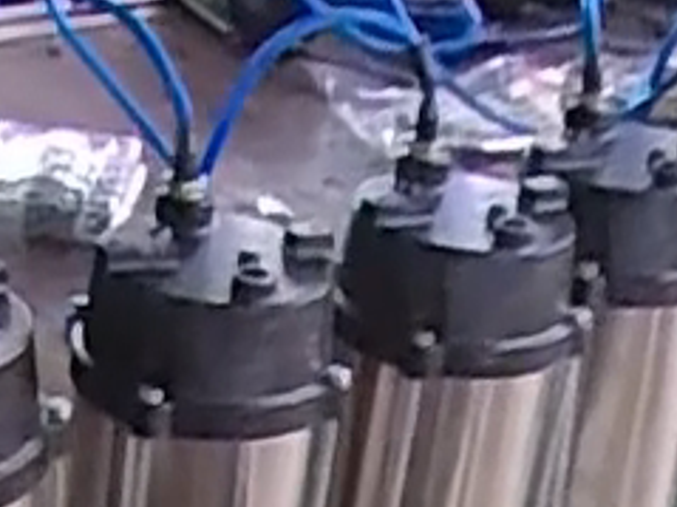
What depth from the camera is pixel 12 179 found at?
54.75 inches

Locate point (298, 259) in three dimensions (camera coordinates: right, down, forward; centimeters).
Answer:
(-1.9, 0.3, 81.7)

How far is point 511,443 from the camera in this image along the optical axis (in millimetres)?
893

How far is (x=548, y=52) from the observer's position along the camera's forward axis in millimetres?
1734

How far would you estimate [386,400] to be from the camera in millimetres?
860

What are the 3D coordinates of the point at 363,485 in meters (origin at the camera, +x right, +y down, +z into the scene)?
(0.013, 0.117, 0.890)

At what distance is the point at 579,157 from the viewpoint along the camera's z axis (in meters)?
0.937

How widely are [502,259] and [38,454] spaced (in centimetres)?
24.7

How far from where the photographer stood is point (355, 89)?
1.550 metres

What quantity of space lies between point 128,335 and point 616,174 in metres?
0.297

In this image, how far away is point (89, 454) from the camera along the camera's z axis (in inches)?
30.16

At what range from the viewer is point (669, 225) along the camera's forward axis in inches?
37.28

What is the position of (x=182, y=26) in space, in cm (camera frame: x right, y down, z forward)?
(-15.0, -21.7, 170.0)

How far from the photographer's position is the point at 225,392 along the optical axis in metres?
0.801

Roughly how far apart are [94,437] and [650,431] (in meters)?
0.369

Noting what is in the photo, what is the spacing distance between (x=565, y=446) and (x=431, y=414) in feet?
0.305

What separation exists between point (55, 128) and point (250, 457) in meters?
0.698
